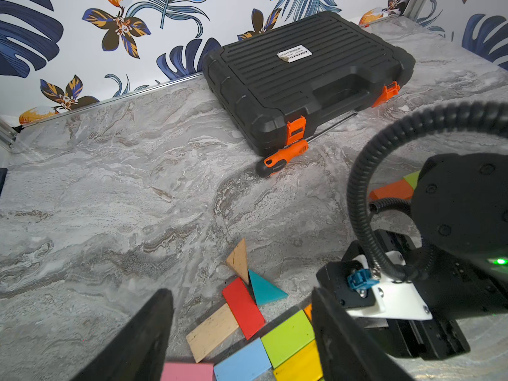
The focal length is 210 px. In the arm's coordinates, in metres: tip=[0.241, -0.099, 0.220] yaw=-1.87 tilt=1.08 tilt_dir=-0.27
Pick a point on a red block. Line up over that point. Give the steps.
Red block: at (243, 307)
Going straight down, the gripper lands at: (251, 324)
Error right in the picture: about -0.009 m
Error up in the picture: about 0.017 m
Picture right, in the arm's axes = (cos(yaw), sin(yaw)) = (cos(-1.87), sin(-1.87)) = (-0.295, -0.956)
Picture up, in the arm's axes = (-sin(yaw), cos(yaw)) = (0.956, -0.295)
Move = error right * picture right + error up * picture up = -0.009 * (-0.295, -0.956) + 0.017 * (0.956, -0.295) = (0.019, 0.004) m
Goal = tip + move = (0.241, -0.099) + (0.019, 0.004) = (0.260, -0.095) m
Length of the move = sqrt(0.019^2 + 0.004^2) = 0.019 m
Lined up before moving (within 0.02 m)? 0.019 < 0.02, so yes
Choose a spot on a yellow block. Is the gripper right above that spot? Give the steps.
Yellow block: at (300, 368)
Going straight down, the gripper lands at: (251, 324)
Error right in the picture: about 0.054 m
Error up in the picture: about -0.039 m
Picture right, in the arm's axes = (cos(yaw), sin(yaw)) = (cos(-1.87), sin(-1.87)) = (-0.295, -0.956)
Picture up, in the arm's axes = (-sin(yaw), cos(yaw)) = (0.956, -0.295)
Move = error right * picture right + error up * picture up = 0.054 * (-0.295, -0.956) + (-0.039) * (0.956, -0.295) = (-0.053, -0.040) m
Goal = tip + move = (0.241, -0.099) + (-0.053, -0.040) = (0.188, -0.139) m
Length of the move = sqrt((-0.053)^2 + (-0.040)^2) = 0.066 m
Lined up (within 0.02 m)? 0.066 >= 0.02, so no
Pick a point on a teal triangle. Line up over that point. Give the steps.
Teal triangle: at (266, 292)
Going straight down, the gripper lands at: (251, 324)
Error right in the picture: about 0.021 m
Error up in the picture: about 0.031 m
Picture right, in the arm's axes = (cos(yaw), sin(yaw)) = (cos(-1.87), sin(-1.87)) = (-0.295, -0.956)
Picture up, in the arm's axes = (-sin(yaw), cos(yaw)) = (0.956, -0.295)
Move = error right * picture right + error up * picture up = 0.021 * (-0.295, -0.956) + 0.031 * (0.956, -0.295) = (0.023, -0.029) m
Goal = tip + move = (0.241, -0.099) + (0.023, -0.029) = (0.264, -0.128) m
Length of the move = sqrt(0.023^2 + (-0.029)^2) = 0.037 m
Lined up before moving (within 0.02 m)? 0.037 >= 0.02, so no
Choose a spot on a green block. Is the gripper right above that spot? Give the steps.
Green block: at (292, 335)
Going straight down, the gripper lands at: (251, 324)
Error right in the picture: about 0.048 m
Error up in the picture: about -0.010 m
Picture right, in the arm's axes = (cos(yaw), sin(yaw)) = (cos(-1.87), sin(-1.87)) = (-0.295, -0.956)
Picture up, in the arm's axes = (-sin(yaw), cos(yaw)) = (0.956, -0.295)
Move = error right * picture right + error up * picture up = 0.048 * (-0.295, -0.956) + (-0.010) * (0.956, -0.295) = (-0.024, -0.043) m
Goal = tip + move = (0.241, -0.099) + (-0.024, -0.043) = (0.217, -0.142) m
Length of the move = sqrt((-0.024)^2 + (-0.043)^2) = 0.049 m
Lined up (within 0.02 m)? 0.049 >= 0.02, so no
